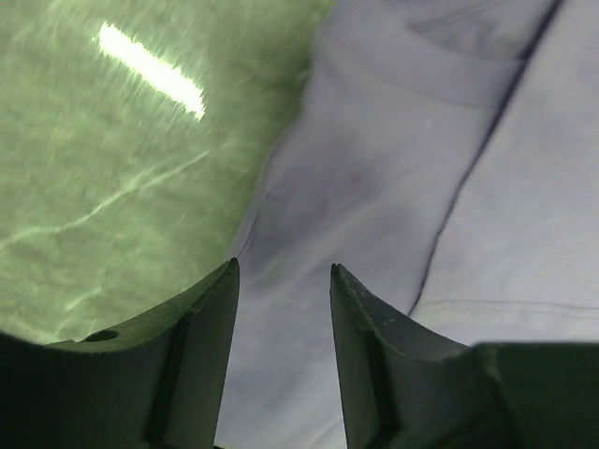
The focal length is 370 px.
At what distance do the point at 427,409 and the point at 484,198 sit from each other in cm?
15.7

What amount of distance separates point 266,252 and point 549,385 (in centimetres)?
16.2

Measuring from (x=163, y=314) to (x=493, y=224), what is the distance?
0.555ft

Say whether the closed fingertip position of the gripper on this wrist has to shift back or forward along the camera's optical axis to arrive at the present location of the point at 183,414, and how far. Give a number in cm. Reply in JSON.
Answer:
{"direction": "back", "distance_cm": 6.9}

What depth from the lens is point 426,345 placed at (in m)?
0.07

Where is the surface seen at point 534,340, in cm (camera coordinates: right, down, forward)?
(15.6, 7.5, 23.9)

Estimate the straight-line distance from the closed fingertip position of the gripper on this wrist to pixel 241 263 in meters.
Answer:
0.05

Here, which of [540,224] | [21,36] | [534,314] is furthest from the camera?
[534,314]

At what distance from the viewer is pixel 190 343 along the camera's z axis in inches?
3.33

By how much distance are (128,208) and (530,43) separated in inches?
7.18

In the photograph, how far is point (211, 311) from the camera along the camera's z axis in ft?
0.34

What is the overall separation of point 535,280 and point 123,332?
220mm

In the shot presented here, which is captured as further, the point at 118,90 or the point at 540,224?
the point at 540,224

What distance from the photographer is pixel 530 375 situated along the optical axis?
31 millimetres

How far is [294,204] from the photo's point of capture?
0.17 metres

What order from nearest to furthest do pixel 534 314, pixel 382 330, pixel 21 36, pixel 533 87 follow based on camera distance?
1. pixel 382 330
2. pixel 21 36
3. pixel 533 87
4. pixel 534 314

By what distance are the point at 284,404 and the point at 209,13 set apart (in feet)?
0.79

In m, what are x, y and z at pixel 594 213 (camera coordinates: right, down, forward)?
(0.154, -0.007, 0.188)

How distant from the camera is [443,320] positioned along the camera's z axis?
0.735 feet

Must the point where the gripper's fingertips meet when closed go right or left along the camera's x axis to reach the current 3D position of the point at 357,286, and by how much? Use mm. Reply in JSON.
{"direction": "right", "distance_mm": 25}

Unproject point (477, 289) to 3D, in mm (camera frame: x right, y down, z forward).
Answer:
(105, 37, 212)

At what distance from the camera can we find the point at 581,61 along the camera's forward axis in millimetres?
147

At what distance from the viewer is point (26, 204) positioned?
16.4 cm

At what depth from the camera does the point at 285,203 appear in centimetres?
17.3

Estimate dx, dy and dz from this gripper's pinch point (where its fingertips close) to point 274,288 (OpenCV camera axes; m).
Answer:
(-0.007, 0.016, 0.052)

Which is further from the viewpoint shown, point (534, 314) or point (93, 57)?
point (534, 314)

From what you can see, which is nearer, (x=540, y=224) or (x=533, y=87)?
(x=533, y=87)
